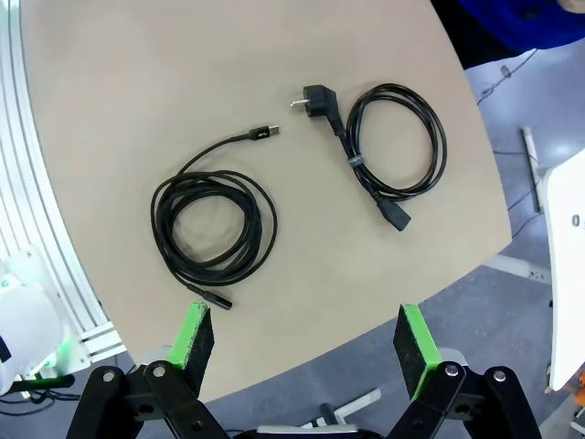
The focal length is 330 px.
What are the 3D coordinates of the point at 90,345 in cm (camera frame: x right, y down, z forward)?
(-36.9, 21.2, 49.1)

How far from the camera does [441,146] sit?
1.394 feet

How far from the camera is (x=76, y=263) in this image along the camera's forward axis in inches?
18.56

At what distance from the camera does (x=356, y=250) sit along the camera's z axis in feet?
1.355

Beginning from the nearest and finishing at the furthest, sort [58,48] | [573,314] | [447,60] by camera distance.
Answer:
1. [58,48]
2. [447,60]
3. [573,314]

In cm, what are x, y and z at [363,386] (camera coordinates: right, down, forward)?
(34.0, 77.8, 146.7)

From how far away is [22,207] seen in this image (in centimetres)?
44.0

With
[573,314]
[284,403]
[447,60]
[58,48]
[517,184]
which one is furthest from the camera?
[517,184]

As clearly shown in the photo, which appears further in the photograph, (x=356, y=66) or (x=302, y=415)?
(x=302, y=415)

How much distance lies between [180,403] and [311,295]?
13.23 inches

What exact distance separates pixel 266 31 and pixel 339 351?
4.445 ft

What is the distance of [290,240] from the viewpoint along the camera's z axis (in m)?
0.395

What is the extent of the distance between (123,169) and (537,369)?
267.4 centimetres

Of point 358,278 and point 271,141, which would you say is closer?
point 271,141

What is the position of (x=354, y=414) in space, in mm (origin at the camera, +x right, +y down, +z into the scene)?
(305, 950, 1473)

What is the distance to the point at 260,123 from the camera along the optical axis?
373 mm

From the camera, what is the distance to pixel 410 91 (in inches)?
15.53

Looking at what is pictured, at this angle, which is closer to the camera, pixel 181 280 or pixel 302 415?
pixel 181 280

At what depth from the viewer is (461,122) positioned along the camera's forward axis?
429 millimetres

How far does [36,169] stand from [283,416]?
1.442 metres

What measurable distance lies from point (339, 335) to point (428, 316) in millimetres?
1255

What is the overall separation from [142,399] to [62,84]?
411 mm

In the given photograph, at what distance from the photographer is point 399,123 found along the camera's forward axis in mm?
409
